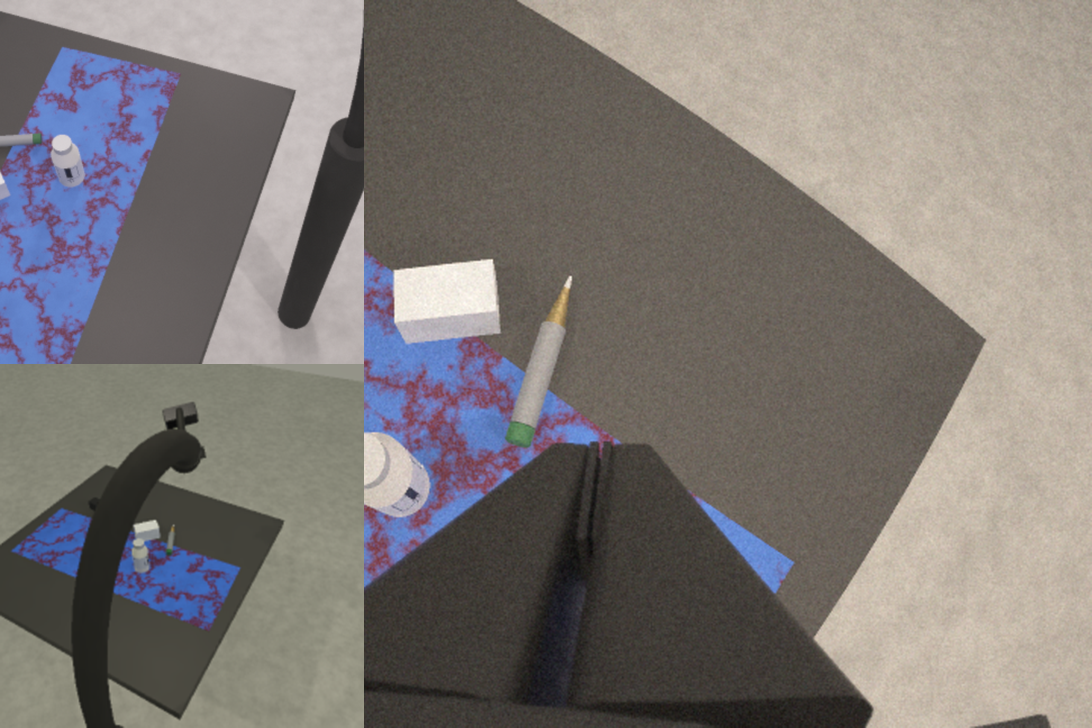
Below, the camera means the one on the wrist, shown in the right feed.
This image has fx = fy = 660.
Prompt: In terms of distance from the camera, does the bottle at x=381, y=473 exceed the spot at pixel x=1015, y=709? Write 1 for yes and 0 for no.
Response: 0

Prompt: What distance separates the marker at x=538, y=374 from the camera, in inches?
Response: 17 in from the camera.

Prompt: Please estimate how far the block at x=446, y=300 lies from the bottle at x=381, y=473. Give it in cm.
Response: Roughly 14 cm in a straight line.

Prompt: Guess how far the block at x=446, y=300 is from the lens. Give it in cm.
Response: Maybe 42 cm.

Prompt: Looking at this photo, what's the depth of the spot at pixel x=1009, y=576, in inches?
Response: Looks like 56 in.

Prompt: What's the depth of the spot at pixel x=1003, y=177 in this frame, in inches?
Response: 73 in.

